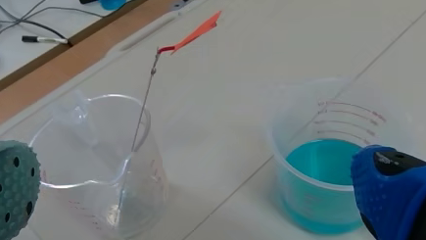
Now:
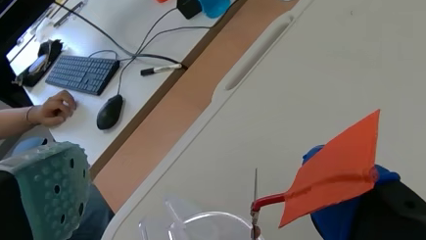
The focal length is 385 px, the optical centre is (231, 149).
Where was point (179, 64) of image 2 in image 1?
[65, 39]
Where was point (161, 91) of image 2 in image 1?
[40, 59]
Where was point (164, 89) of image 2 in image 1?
[44, 58]
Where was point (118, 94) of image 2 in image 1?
out of view
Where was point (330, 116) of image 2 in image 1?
[195, 79]
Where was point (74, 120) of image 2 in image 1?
out of view
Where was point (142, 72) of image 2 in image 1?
[23, 38]
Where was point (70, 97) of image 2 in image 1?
out of view
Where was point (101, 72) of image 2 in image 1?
out of view
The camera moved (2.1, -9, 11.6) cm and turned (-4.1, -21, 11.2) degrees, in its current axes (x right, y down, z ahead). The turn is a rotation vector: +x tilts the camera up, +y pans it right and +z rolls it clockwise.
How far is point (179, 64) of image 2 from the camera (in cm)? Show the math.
Match in image 1: (65, 39)
Lens distortion: small
With the camera's turn undone = (65, 39) rotated by (4.1, 21, -11.2) degrees = (194, 39)
Parallax in y = 39 - 64 = -25 px
Pixels from centre = 39 - 149 = -110 px
Depth = (focal length * move down - pixels from centre * move ahead) / parallax = (385 * (-9) - (-110) * 11.6) / (-25) = (-3465 - (-1276)) / (-25) = -2189 / (-25) = 87.6 cm
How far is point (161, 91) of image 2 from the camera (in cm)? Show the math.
Match in image 1: (40, 59)
Lens distortion: small
With the camera's turn undone = (40, 59) rotated by (4.1, 21, -11.2) degrees = (178, 63)
Parallax in y = 63 - 91 = -28 px
Pixels from centre = 63 - 149 = -86 px
Depth = (focal length * move down - pixels from centre * move ahead) / parallax = (385 * (-9) - (-86) * 11.6) / (-28) = (-3465 - (-997.6)) / (-28) = -2467.4 / (-28) = 88.1 cm
